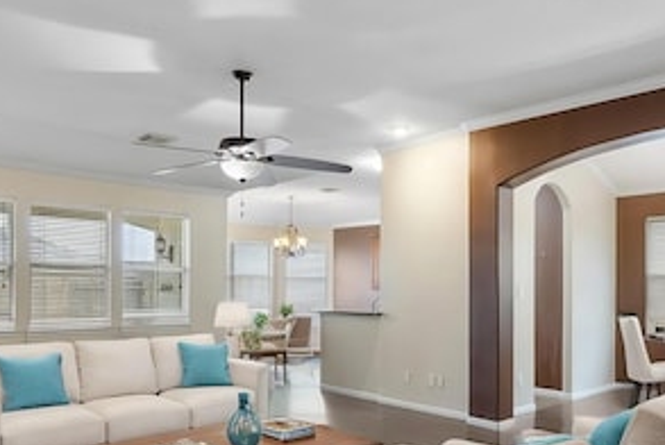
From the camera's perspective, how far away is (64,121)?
227 inches

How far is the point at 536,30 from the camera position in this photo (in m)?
3.72

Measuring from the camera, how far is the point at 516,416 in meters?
5.87

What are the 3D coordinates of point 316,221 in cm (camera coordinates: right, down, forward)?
(-26, 3, 1266)

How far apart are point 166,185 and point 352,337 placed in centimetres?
310

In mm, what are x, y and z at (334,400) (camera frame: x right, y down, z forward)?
(45, 1953, 6774)

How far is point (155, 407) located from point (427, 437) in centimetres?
220

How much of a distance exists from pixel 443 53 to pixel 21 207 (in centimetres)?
524

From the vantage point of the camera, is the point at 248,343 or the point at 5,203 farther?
the point at 248,343

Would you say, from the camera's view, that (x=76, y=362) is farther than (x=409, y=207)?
No

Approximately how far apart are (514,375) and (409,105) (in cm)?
269

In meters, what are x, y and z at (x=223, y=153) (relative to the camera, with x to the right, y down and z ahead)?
(-0.70, -0.43, 4.36)

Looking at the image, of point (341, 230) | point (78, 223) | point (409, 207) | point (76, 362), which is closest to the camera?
point (76, 362)

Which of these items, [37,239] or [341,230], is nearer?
[37,239]

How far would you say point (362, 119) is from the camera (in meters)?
5.60

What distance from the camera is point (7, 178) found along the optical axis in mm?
7204

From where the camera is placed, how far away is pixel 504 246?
18.3 feet

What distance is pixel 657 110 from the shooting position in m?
4.39

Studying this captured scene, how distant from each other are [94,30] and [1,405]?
230 cm

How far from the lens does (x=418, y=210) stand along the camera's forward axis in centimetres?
632

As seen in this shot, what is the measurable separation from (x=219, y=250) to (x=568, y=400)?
4832mm

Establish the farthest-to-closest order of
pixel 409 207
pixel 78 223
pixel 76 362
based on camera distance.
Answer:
pixel 78 223 → pixel 409 207 → pixel 76 362

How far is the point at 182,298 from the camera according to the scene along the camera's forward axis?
27.6 ft
